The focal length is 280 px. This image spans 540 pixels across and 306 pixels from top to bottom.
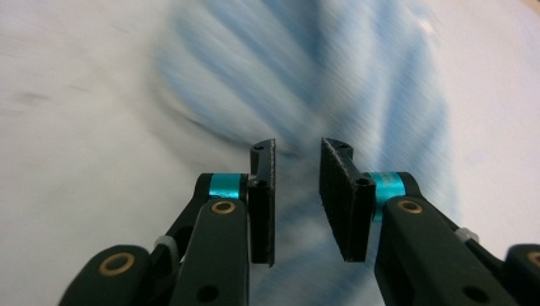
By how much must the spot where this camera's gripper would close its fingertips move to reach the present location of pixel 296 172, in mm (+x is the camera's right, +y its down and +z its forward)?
(5, 4, 32)

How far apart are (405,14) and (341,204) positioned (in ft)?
0.621

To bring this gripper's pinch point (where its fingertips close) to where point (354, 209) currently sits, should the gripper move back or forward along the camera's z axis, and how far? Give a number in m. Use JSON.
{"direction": "back", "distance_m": 0.035}

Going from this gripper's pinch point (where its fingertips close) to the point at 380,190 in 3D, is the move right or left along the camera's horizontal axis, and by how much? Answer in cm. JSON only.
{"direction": "right", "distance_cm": 2.3}

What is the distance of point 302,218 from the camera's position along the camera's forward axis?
137 millimetres

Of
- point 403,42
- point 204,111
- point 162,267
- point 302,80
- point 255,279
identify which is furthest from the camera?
point 403,42

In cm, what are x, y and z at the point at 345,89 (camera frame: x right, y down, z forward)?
(4.7, -3.9, 17.0)

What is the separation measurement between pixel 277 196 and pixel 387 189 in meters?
0.067

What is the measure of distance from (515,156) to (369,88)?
0.108 m

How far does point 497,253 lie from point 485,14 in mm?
194

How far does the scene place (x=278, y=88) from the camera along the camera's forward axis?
160 mm

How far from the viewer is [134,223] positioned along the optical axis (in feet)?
0.392

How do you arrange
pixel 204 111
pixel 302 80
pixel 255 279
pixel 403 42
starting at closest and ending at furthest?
1. pixel 255 279
2. pixel 204 111
3. pixel 302 80
4. pixel 403 42

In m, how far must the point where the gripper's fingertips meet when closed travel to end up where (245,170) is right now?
0.033

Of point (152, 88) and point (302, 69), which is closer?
point (152, 88)

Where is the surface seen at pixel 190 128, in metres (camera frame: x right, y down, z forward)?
(-0.040, -0.012, 0.140)

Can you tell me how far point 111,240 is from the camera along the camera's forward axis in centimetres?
11.5

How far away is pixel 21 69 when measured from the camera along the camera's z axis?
0.131m

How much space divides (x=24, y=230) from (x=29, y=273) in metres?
0.017

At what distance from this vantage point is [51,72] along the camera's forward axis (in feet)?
0.439

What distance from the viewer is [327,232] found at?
5.42 inches

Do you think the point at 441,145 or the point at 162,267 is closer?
the point at 162,267

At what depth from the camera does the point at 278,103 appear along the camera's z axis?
6.15 inches

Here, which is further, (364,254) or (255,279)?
(255,279)

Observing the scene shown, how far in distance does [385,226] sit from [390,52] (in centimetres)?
15.8

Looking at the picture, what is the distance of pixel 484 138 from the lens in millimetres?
182

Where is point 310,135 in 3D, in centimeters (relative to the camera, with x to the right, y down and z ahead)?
(2.2, -0.9, 15.4)
